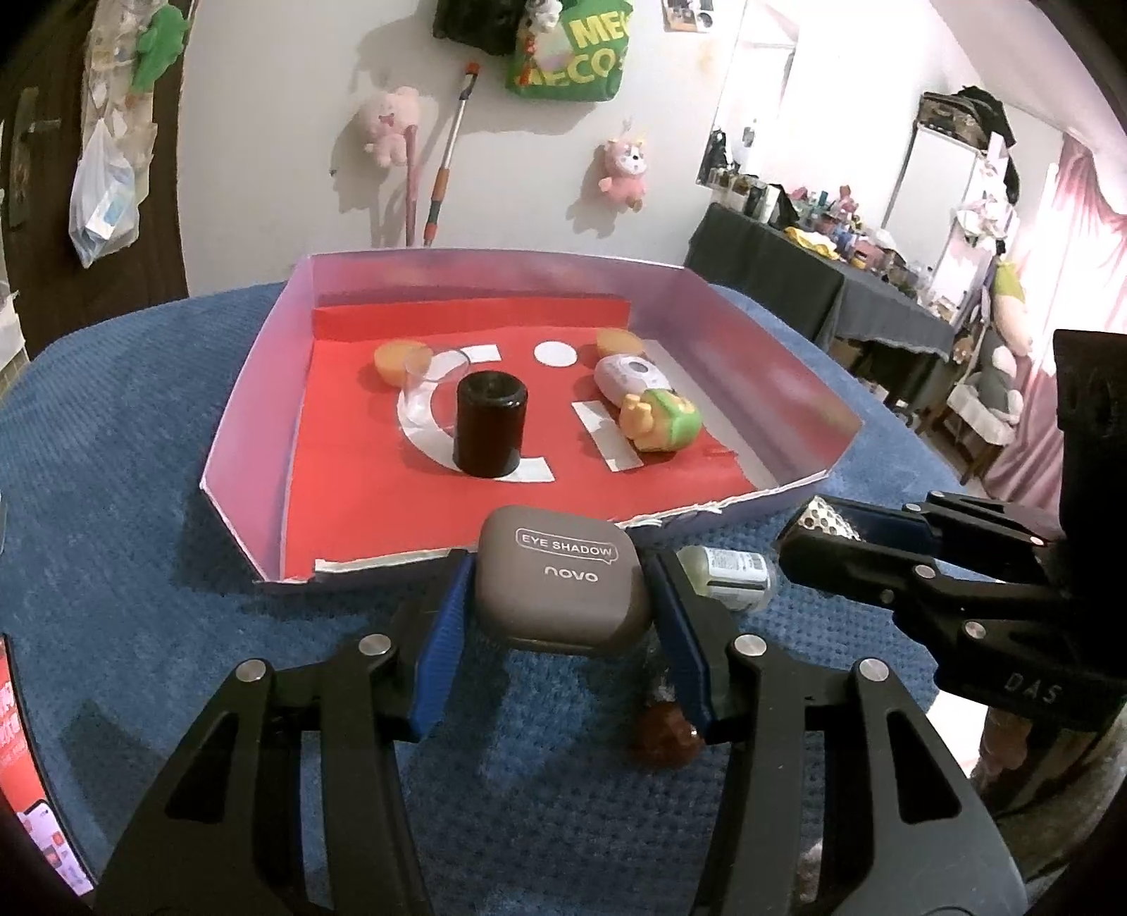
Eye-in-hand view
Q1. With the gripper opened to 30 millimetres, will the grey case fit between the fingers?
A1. No

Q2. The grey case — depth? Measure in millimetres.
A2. Approx. 109 millimetres

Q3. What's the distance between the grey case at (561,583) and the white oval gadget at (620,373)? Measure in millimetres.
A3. Approx. 191 millimetres

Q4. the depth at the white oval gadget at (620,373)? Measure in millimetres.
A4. Approx. 276 millimetres

